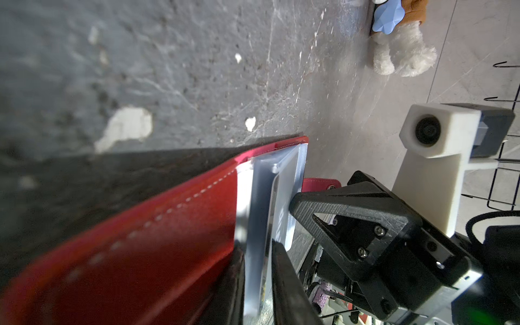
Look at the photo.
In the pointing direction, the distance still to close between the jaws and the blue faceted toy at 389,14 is 329 mm.
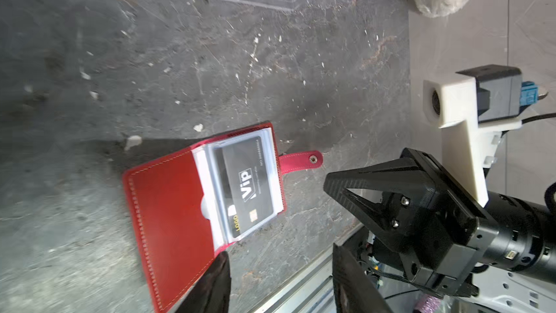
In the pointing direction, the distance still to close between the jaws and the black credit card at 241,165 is 129 mm.
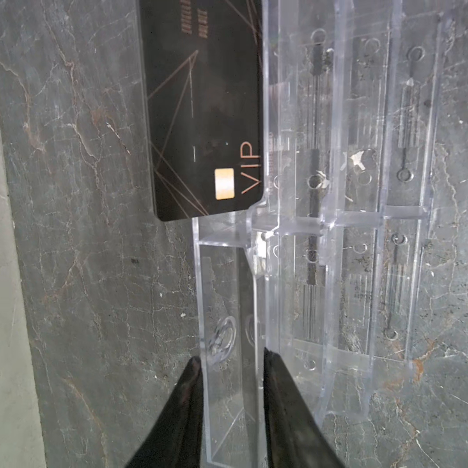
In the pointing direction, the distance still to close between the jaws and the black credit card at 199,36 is 45 mm.
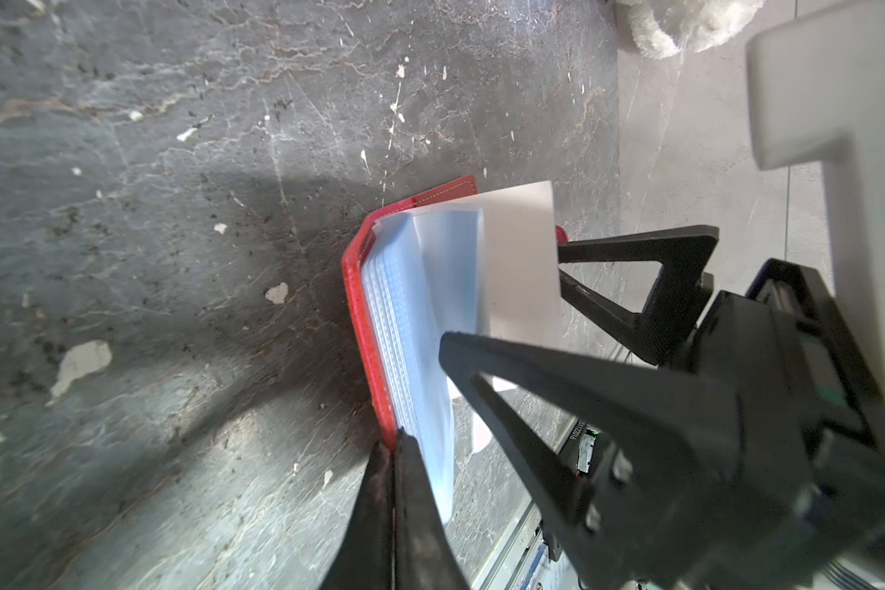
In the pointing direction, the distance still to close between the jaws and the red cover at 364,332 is 11 mm.
